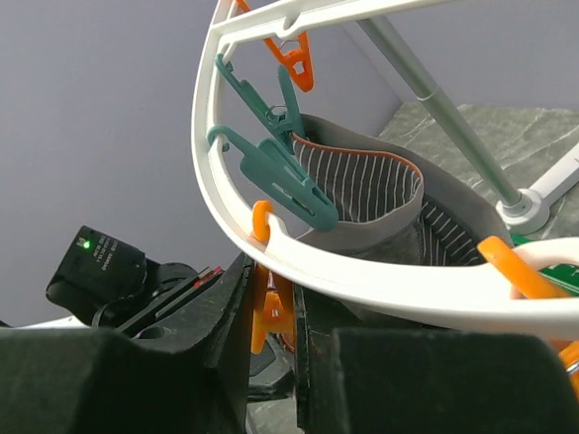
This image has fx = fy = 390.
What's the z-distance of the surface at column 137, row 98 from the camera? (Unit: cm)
70.9 cm.

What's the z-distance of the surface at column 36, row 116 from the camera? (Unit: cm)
65.5 cm.

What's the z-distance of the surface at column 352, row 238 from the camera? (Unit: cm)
16.2 cm.

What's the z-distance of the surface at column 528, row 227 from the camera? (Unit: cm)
49.5 cm.

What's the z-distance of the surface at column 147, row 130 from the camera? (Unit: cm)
73.1 cm.

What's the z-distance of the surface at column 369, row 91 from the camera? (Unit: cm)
88.3 cm.

